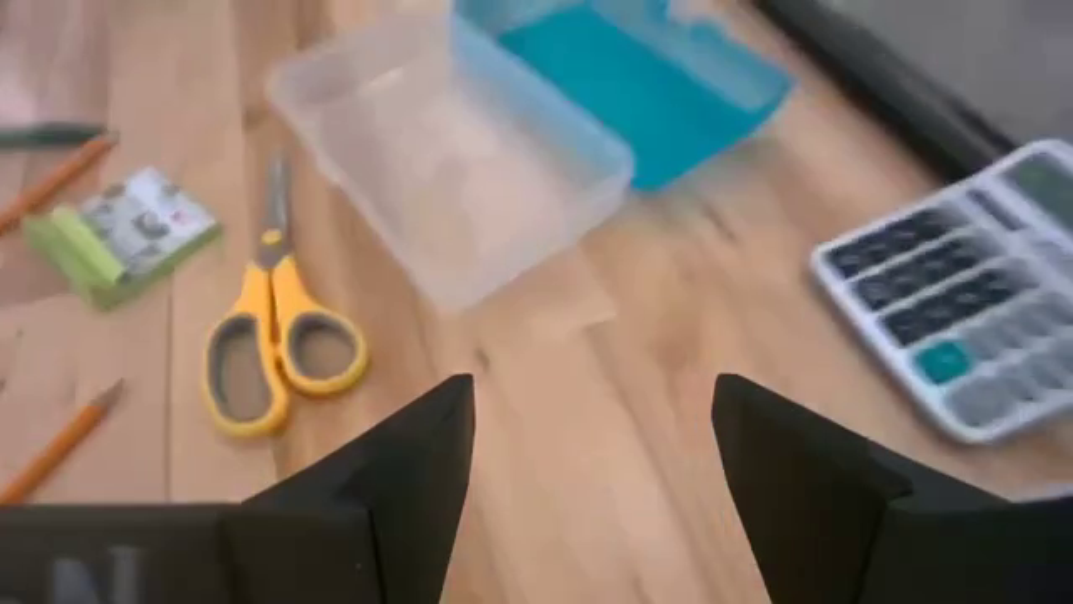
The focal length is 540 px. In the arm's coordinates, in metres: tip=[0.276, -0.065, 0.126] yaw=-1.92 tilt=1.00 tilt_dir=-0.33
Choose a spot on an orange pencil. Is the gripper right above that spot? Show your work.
Orange pencil: pixel (72, 435)
Going straight down, the gripper lands at: (579, 554)
Error right in the picture: about -0.234 m
Error up in the picture: about 0.049 m
Picture right, in the arm's axes = (cos(yaw), sin(yaw)) = (cos(-1.92), sin(-1.92)) = (-0.342, -0.940)
Picture up, in the arm's axes = (-sin(yaw), cos(yaw)) = (0.940, -0.342)
Move = error right * picture right + error up * picture up = -0.234 * (-0.342, -0.940) + 0.049 * (0.940, -0.342) = (0.126, 0.203) m
Goal = tip + move = (0.276, -0.065) + (0.126, 0.203) = (0.402, 0.138) m
Distance to move = sqrt(0.126^2 + 0.203^2) = 0.239 m
Lined up (within 0.02 m)? 0.239 >= 0.02, so no
